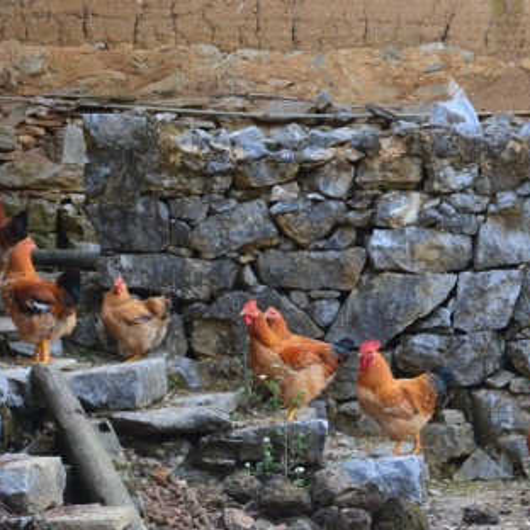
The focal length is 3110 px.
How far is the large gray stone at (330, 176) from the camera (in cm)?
1953.5
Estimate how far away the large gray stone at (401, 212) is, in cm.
1955.1
